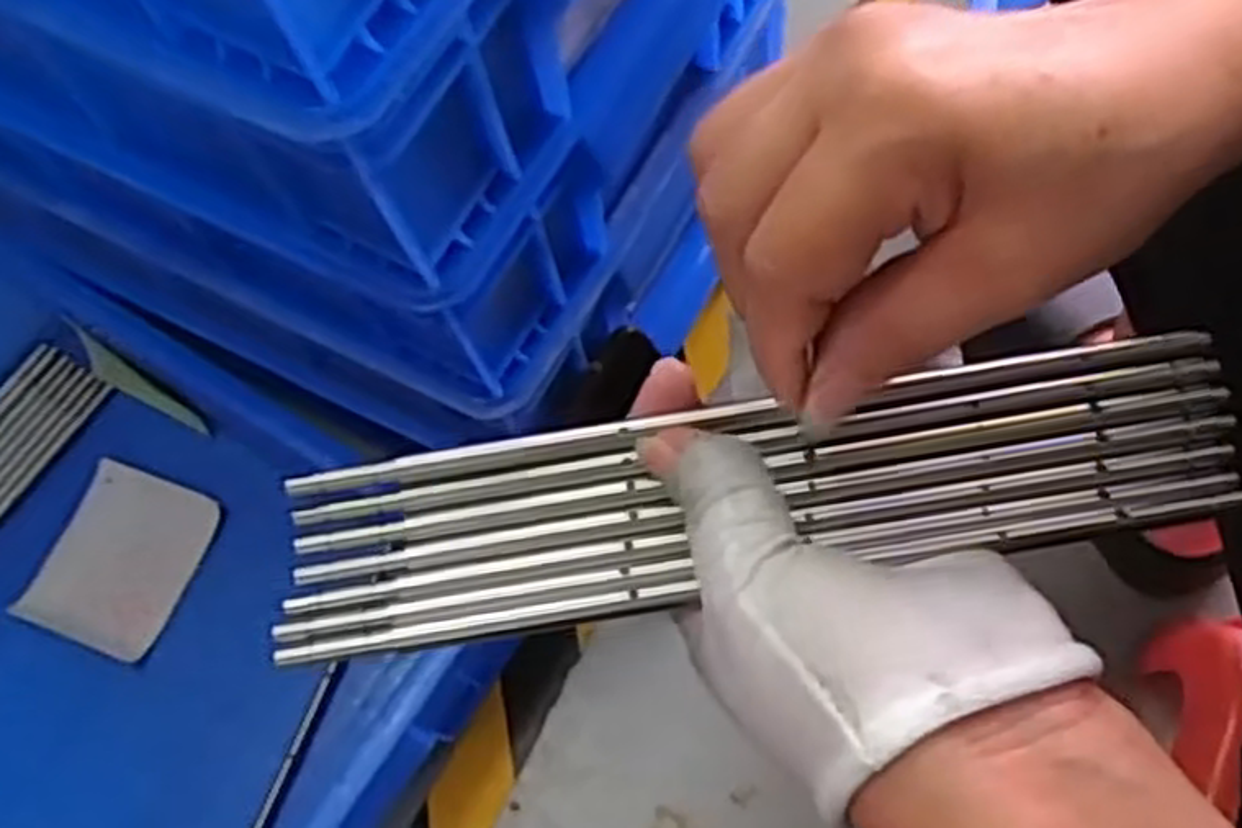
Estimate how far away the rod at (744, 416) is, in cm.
31.1
